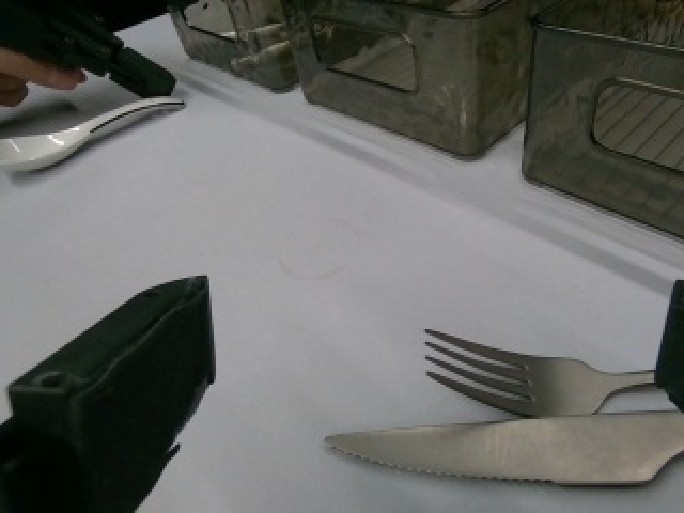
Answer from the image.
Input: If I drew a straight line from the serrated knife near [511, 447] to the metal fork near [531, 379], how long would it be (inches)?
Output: 1.0 inches
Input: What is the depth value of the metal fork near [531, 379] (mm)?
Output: 153 millimeters
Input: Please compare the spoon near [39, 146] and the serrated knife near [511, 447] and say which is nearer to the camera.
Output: The serrated knife
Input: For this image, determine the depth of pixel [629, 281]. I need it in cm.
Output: 17.3 centimeters
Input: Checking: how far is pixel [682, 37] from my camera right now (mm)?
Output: 313 millimeters
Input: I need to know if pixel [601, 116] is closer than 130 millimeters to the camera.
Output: No
